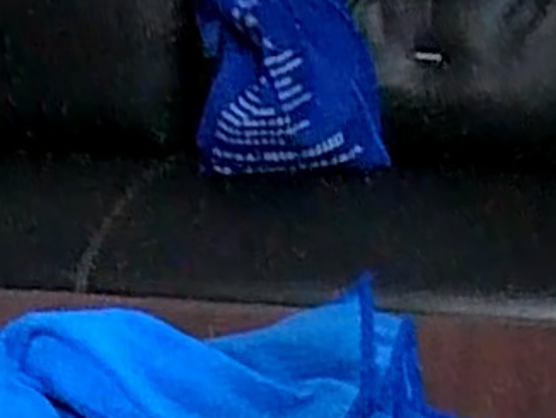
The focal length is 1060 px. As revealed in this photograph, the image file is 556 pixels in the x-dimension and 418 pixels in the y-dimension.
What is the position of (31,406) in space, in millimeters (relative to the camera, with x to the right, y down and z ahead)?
(-100, 80, 428)

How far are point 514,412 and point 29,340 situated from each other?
3.396ft

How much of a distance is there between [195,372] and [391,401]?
85 mm

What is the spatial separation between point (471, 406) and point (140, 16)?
113.2 centimetres

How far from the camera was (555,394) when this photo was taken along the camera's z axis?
1361mm

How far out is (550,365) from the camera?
4.351 feet

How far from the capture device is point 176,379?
0.45m

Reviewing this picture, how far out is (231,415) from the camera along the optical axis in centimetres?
43.8

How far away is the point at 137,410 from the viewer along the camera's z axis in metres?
0.43

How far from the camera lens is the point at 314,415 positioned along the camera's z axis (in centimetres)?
43.5

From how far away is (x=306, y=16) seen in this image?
1.62 metres

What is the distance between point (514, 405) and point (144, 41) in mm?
1166

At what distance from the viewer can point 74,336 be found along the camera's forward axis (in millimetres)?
464

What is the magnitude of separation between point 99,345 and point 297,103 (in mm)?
1192

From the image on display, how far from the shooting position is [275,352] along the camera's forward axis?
0.47 meters

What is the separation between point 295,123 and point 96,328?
1165 millimetres

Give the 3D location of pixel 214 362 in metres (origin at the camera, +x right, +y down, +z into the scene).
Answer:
(-0.028, 0.067, 0.459)

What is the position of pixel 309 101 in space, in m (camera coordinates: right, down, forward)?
(0.049, -0.163, 1.629)
